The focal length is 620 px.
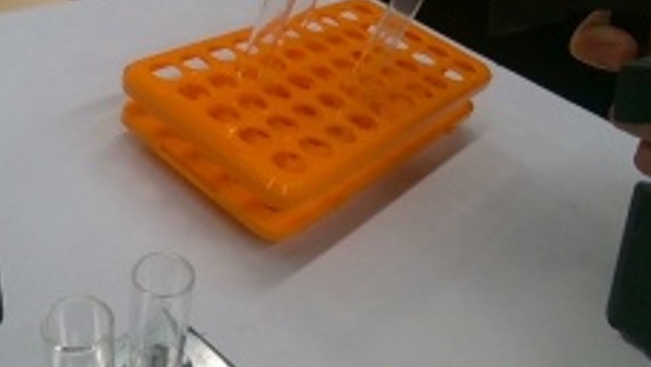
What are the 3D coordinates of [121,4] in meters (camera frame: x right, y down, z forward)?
(-0.163, -0.143, 0.481)

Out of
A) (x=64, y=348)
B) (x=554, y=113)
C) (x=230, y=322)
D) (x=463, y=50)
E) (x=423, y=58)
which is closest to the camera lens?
(x=64, y=348)

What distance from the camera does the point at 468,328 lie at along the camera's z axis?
32.4 cm

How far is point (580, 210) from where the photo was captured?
1.453ft

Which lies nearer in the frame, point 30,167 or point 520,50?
point 30,167

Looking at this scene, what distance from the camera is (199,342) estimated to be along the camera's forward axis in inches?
7.05

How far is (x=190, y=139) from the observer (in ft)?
1.008

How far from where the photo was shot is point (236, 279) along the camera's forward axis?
0.983 ft

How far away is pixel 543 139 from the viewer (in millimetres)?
507

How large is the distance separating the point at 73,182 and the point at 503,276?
0.242 meters

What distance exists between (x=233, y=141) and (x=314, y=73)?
107 millimetres

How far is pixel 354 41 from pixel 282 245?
0.171m

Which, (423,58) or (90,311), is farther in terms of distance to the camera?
(423,58)

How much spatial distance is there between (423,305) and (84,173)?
7.50 inches

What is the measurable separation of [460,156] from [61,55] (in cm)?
28.2

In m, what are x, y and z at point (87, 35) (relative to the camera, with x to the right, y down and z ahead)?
(-0.170, -0.106, 0.428)

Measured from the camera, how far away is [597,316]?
1.189 feet

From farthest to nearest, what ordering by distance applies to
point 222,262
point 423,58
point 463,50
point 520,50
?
point 520,50, point 463,50, point 423,58, point 222,262

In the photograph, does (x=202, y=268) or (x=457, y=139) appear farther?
(x=457, y=139)

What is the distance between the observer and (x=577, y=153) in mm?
507

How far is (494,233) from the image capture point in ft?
1.293

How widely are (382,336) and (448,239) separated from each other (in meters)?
0.095

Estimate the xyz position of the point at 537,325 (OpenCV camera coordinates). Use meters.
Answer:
(0.109, 0.074, 0.342)
